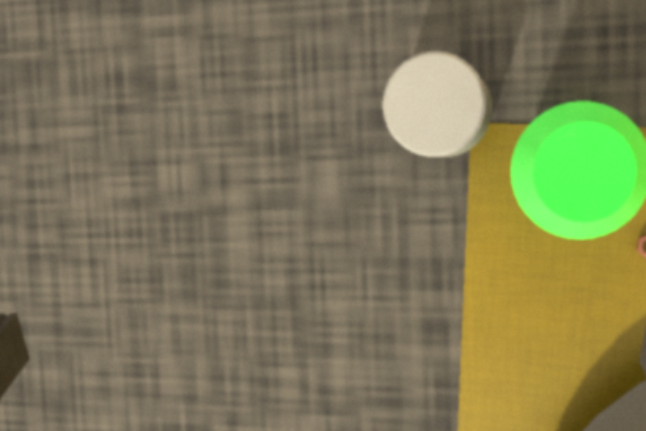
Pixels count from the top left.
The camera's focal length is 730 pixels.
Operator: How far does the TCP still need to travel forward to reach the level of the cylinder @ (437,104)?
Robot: roughly 7.3 inches
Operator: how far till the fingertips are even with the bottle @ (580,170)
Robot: roughly 4.0 inches
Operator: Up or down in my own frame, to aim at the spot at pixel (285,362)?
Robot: down
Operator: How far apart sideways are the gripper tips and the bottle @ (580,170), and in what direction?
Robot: 2.5 inches right
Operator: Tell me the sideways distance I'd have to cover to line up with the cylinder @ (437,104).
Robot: 1.0 inches right
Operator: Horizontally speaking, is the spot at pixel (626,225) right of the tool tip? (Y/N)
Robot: Y
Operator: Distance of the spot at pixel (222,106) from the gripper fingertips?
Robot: roughly 9.9 inches
